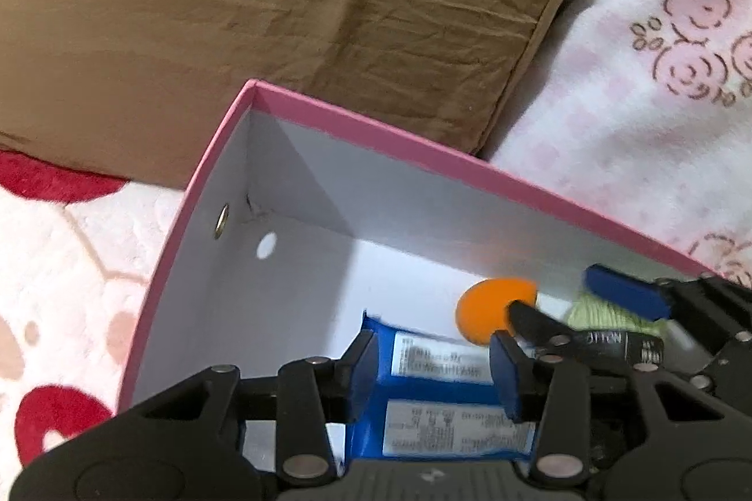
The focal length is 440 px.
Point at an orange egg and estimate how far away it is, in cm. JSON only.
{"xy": [481, 307], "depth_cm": 22.8}
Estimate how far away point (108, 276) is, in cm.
18.6
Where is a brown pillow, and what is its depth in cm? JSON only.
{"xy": [113, 25], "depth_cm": 14.0}
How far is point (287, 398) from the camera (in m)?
0.082
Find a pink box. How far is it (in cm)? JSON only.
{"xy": [349, 215], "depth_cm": 23.0}
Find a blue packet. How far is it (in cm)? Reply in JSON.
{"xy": [432, 406], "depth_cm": 21.5}
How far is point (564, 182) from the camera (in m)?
0.223
